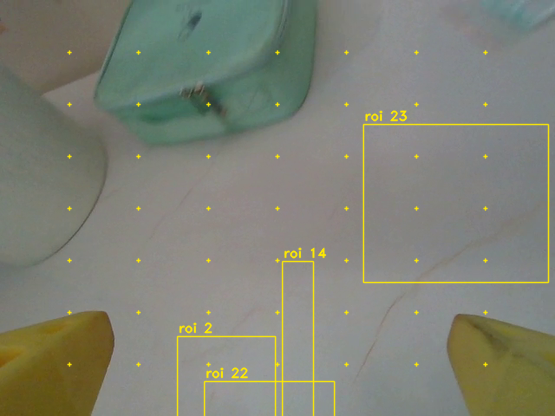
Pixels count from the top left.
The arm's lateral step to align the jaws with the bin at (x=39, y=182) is 28.0 cm left.
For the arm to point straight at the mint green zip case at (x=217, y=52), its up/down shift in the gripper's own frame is 5.9 cm up.
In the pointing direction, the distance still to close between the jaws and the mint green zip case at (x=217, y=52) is 30.6 cm.
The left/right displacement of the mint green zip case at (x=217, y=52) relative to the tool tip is 6.3 cm left.
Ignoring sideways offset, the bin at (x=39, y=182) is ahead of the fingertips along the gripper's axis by 29.3 cm.
